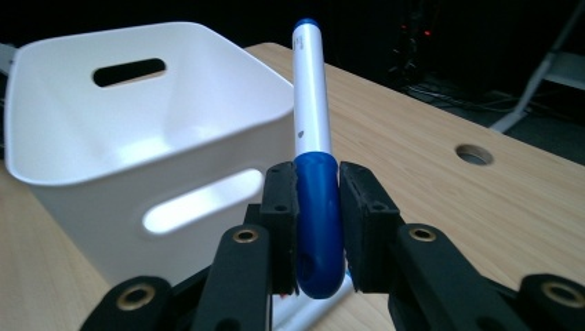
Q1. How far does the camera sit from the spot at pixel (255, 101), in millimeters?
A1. 296 millimeters from the camera.

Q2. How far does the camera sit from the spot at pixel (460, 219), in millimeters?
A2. 323 millimeters from the camera.

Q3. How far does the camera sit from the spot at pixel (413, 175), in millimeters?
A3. 376 millimeters from the camera.

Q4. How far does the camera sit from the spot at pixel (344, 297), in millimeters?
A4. 256 millimeters from the camera.

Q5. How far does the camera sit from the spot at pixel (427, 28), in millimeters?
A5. 1904 millimeters from the camera.

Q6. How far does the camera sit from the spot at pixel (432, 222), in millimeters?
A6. 320 millimeters from the camera.

